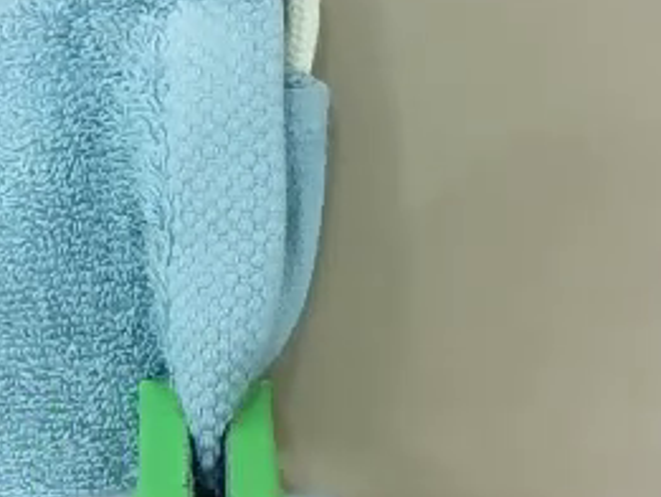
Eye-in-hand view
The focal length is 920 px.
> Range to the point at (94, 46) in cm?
14.1
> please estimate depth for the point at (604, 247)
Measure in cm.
15.9
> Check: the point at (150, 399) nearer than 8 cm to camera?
no
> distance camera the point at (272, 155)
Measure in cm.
13.2
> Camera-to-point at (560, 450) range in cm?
16.7
